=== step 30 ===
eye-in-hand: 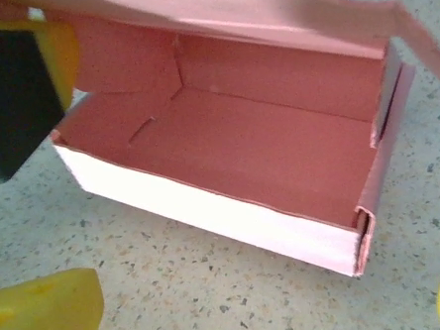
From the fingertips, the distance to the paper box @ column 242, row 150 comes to 0.14 metres.
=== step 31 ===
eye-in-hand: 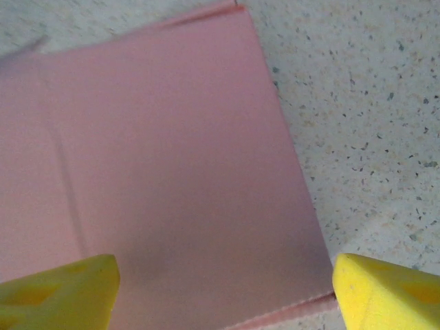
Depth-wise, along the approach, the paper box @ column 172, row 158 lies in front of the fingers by 0.04 metres.
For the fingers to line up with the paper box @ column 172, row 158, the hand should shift 0.02 metres to the left.
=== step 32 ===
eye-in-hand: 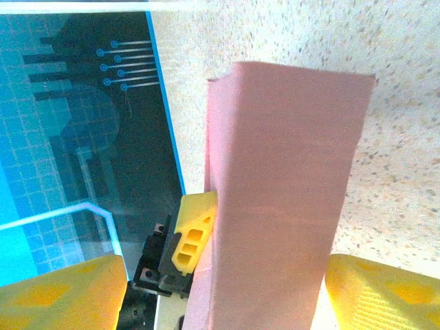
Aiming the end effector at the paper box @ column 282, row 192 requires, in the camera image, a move up.
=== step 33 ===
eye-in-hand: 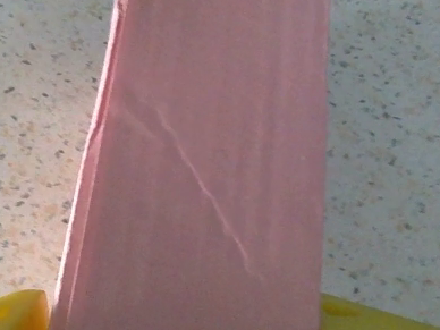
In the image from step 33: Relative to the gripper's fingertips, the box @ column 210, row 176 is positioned 0.01 metres to the right, 0.03 metres up and 0.00 metres back.
